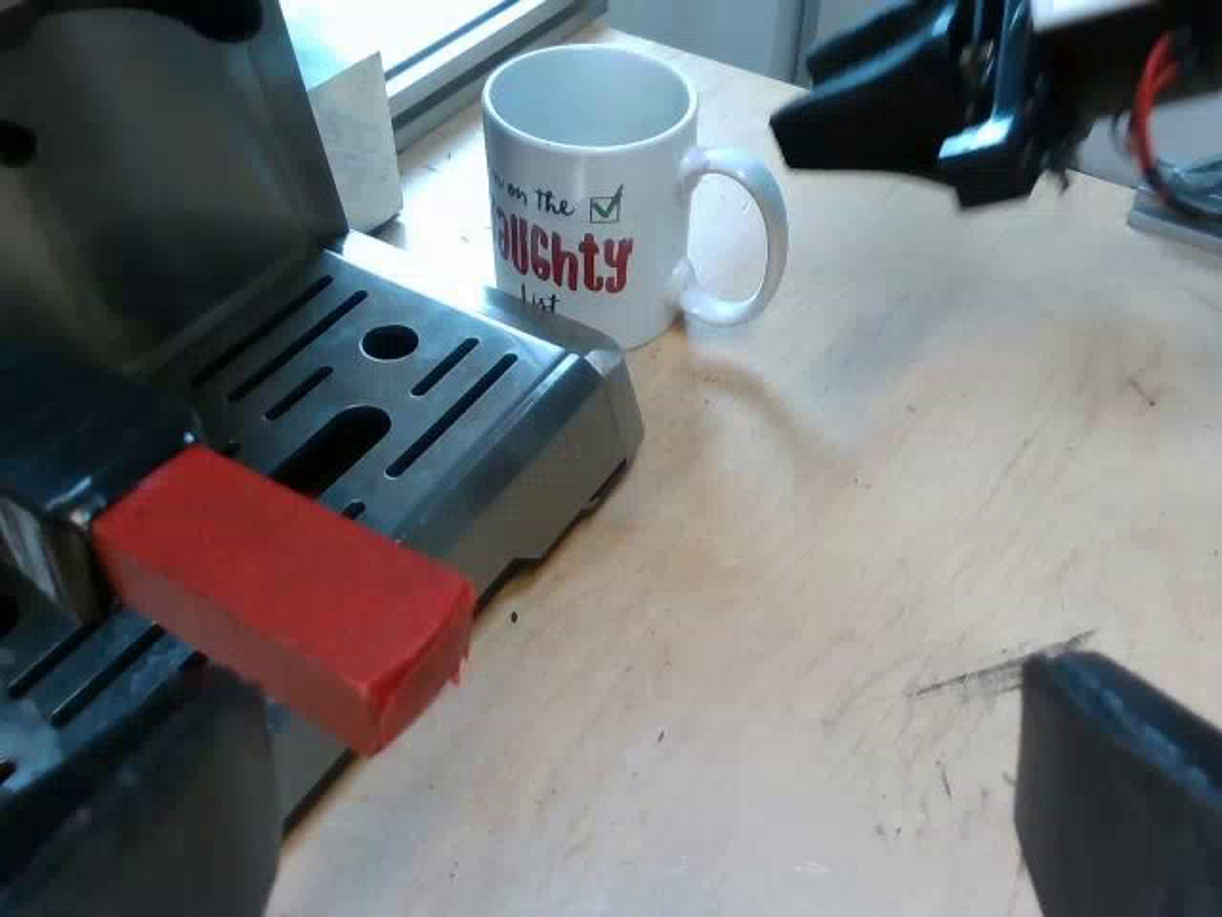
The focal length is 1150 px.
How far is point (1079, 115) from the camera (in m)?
0.345
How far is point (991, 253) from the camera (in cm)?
53.5
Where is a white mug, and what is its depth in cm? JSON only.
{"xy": [585, 191], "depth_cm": 41.7}
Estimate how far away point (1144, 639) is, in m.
0.384
